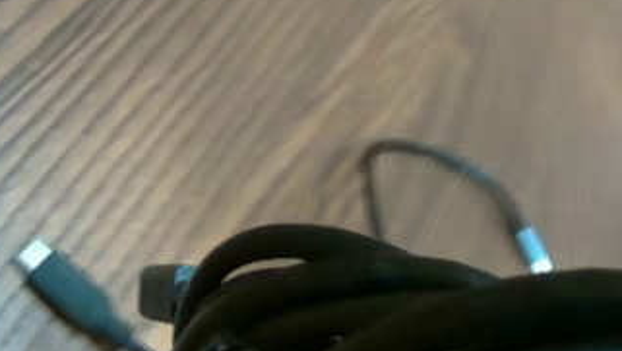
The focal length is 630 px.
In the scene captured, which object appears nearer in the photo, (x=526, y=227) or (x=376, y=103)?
(x=376, y=103)

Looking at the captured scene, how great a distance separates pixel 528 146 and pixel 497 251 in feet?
0.350

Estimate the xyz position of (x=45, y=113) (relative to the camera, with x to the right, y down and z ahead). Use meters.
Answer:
(-0.089, -0.021, 0.207)

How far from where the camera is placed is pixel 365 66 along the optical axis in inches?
13.41

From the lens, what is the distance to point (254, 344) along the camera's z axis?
3.56 inches

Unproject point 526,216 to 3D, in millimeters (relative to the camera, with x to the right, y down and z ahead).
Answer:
(130, 25, 389)

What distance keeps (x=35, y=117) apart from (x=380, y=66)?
20.0 centimetres

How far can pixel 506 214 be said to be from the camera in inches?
14.75

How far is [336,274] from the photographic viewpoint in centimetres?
8.5

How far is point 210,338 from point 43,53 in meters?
0.159

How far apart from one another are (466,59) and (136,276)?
29.0 cm

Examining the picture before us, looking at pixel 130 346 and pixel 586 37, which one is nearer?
pixel 130 346

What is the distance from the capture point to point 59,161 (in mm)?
203

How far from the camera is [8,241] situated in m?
0.183

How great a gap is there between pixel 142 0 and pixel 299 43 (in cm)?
8.5

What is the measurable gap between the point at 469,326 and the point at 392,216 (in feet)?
0.773

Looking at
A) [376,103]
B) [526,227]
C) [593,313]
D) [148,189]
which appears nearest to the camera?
[593,313]

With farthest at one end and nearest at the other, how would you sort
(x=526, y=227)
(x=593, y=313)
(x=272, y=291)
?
1. (x=526, y=227)
2. (x=272, y=291)
3. (x=593, y=313)

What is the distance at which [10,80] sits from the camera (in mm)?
203

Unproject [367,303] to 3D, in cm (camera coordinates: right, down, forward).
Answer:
(0.7, 1.7, 8.2)

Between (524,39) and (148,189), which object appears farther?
(524,39)

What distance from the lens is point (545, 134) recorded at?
1.490ft

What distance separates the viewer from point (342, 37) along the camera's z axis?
33.8 centimetres
